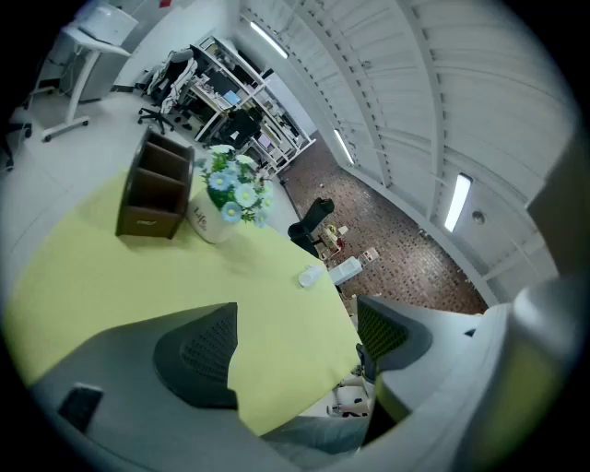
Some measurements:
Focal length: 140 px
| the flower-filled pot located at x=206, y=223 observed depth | 0.28 meters |
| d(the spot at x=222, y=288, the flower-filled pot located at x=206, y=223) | 0.15 meters |
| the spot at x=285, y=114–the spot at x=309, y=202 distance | 2.69 meters |
